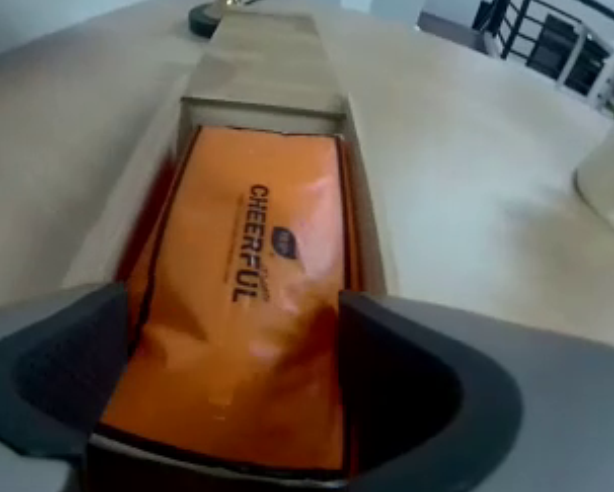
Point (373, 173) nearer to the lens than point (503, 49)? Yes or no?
Yes
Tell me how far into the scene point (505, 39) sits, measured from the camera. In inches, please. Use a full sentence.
From where the picture was taken, point (505, 39) is about 98.5 in away.
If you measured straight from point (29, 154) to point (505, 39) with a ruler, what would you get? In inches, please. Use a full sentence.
Measured point to point, point (29, 154) and point (505, 39) are 149.8 in apart.
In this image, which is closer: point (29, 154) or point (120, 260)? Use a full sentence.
Of point (120, 260) and point (29, 154), the one nearer the lens is point (120, 260).
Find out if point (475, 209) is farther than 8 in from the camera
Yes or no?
Yes
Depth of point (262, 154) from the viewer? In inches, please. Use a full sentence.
In camera coordinates, point (262, 154) has a depth of 5.6 in.
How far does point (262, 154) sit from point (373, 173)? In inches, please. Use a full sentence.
The distance of point (373, 173) from point (262, 154) is about 2.2 in.
